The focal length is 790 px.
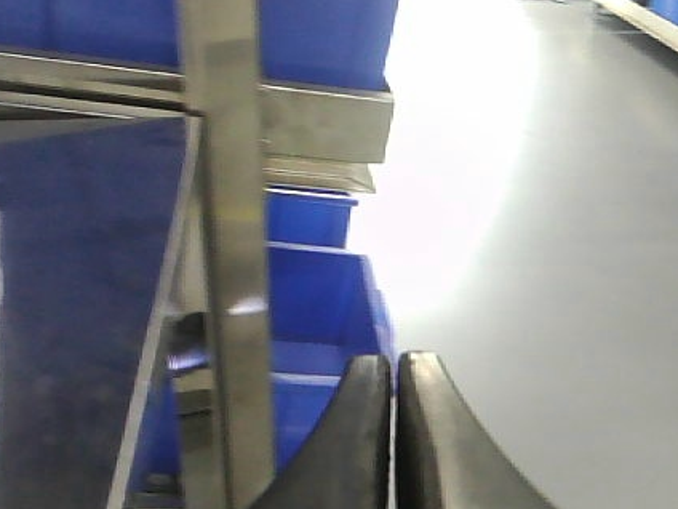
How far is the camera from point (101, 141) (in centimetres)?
64.5

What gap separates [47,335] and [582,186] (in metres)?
2.25

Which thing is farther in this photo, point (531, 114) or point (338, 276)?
point (531, 114)

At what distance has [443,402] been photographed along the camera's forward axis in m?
0.10

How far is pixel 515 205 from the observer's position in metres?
2.33

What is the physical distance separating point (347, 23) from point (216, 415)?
42.4cm

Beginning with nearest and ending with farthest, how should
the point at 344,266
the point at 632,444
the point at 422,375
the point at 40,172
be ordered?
the point at 422,375 < the point at 40,172 < the point at 344,266 < the point at 632,444

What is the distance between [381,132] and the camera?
77.4 centimetres

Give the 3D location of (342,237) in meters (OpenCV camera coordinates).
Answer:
(0.008, -0.031, 1.437)

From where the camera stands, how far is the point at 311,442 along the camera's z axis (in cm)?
9.0

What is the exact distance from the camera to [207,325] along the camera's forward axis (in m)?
0.78

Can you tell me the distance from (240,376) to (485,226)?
1.49 meters

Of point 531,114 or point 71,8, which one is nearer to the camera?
point 71,8

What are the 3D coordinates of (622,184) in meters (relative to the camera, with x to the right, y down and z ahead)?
(0.902, -0.221, 2.462)

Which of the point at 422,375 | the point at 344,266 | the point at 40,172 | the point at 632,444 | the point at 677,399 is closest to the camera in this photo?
the point at 422,375

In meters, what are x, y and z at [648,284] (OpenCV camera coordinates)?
(0.772, 0.074, 1.942)

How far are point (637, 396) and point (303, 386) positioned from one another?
869mm

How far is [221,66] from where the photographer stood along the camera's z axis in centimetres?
68.0

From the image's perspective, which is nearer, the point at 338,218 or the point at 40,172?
the point at 40,172

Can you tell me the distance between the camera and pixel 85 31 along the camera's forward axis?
75.4 centimetres

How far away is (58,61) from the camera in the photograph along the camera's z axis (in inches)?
28.19

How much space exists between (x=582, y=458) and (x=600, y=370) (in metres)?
0.28

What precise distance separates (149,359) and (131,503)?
0.09 metres
